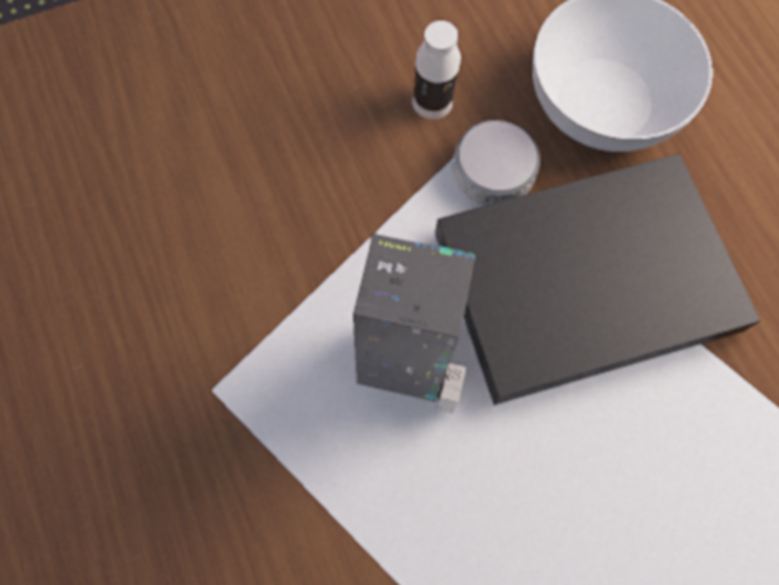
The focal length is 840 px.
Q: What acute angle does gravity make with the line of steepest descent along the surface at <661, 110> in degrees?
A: 49
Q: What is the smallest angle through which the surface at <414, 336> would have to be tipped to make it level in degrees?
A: 89
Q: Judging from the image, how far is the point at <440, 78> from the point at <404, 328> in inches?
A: 13.0
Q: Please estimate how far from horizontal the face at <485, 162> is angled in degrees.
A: 0
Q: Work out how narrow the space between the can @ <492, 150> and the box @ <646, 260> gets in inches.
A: 0.3
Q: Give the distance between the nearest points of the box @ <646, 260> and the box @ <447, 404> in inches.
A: 0.9
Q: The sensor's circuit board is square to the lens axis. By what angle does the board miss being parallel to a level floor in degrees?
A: 18
